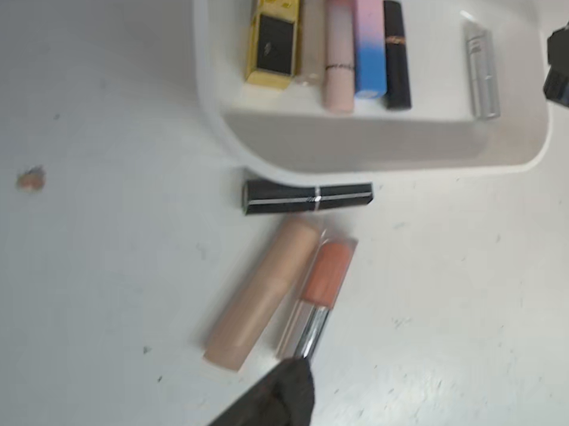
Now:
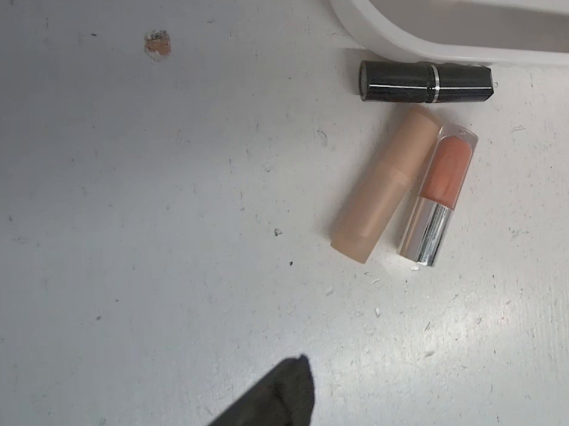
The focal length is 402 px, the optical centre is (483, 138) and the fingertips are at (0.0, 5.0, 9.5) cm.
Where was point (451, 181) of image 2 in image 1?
[330, 282]
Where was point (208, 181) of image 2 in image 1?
[78, 303]
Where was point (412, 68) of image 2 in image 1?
[294, 187]
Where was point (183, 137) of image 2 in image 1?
[50, 266]
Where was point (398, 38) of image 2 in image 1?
[280, 173]
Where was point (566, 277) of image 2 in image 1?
[449, 358]
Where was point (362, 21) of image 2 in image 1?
[246, 155]
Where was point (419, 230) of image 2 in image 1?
[296, 332]
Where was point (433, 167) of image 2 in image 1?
[313, 271]
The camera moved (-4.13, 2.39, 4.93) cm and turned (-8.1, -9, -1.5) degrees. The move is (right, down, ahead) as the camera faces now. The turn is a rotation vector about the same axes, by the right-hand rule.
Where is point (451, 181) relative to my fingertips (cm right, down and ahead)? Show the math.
In image 1: (330, 282)
Lens distortion: small
With the camera's turn undone = (330, 282) rotated by (8.1, 9, 1.5) degrees = (400, 213)
Shift in x = 400 - 451 = -51 px
Pixels from centre = 400 - 483 = -83 px
Depth = (focal length * move right - pixels from centre * move ahead) / shift = (402 * (-4.13) - (-83) * 4.93) / (-51) = (-1660.26 - (-409.19)) / (-51) = -1251.07 / (-51) = 24.5 cm
Right of the camera = (x - centre x) * depth / focal length = (451 - 483) * 24.5 / 402 = -2.0 cm
Down from the camera = (y - centre y) * depth / focal length = (181 - 138) * 24.5 / 402 = 2.6 cm
From the fingertips = (right, down, depth) - fingertips = (-2.0, 2.6, 24.5) - (0.0, 5.0, 9.5) = (-2.0, -2.4, 15.0) cm
Is that point where the fingertips would close? no
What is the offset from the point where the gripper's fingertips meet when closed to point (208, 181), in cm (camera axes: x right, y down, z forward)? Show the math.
In image 1: (78, 303)
Lens distortion: small, but non-square pixels can throw off triangulation
Estimated depth ~ 19.3 cm
Right of the camera ~ -13.3 cm
Down from the camera ~ 1.9 cm
From the fingertips = (right, down, depth) - fingertips = (-13.3, 1.9, 19.3) - (0.0, 5.0, 9.5) = (-13.3, -3.1, 9.8) cm
Is that point where the fingertips would close? no
